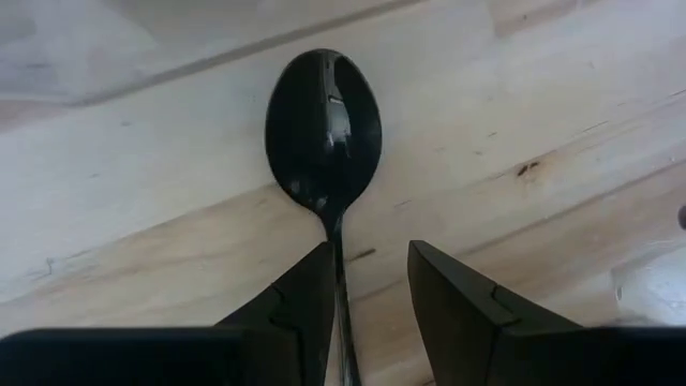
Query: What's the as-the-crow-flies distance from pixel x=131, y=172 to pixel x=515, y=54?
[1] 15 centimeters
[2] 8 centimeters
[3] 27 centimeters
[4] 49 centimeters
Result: 1
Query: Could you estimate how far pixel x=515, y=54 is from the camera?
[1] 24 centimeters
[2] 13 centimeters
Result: 2
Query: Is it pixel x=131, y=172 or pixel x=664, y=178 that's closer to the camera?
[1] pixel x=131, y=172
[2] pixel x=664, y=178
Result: 1
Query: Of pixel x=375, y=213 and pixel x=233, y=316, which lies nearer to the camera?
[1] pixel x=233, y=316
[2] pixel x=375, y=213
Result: 1
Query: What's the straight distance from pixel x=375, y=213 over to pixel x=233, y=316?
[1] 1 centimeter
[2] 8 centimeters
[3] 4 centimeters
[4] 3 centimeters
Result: 2
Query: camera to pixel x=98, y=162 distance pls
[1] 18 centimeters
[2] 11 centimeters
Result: 2
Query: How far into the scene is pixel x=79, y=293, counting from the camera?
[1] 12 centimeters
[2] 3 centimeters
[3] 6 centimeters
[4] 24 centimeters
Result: 1
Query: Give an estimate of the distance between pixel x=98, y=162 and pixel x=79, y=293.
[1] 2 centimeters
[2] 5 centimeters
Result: 2
